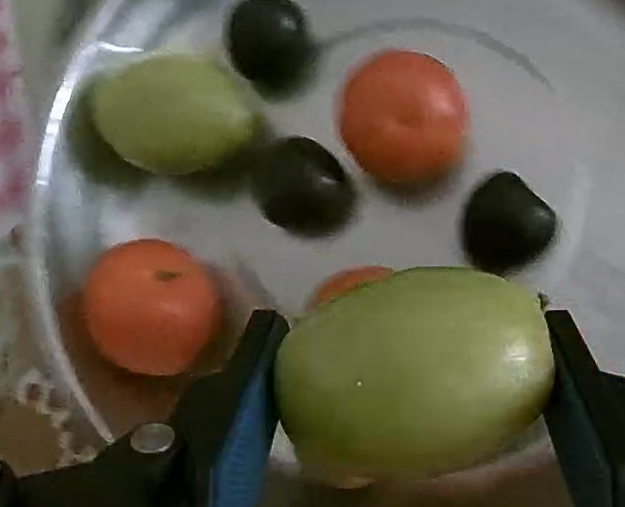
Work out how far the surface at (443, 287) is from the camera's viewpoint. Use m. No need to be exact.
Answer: around 0.10 m
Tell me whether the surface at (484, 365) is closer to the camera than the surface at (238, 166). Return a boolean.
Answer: true
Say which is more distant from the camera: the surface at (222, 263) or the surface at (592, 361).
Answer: the surface at (222, 263)
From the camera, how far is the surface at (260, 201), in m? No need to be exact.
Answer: around 0.18 m
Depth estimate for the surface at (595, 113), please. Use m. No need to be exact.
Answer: around 0.17 m
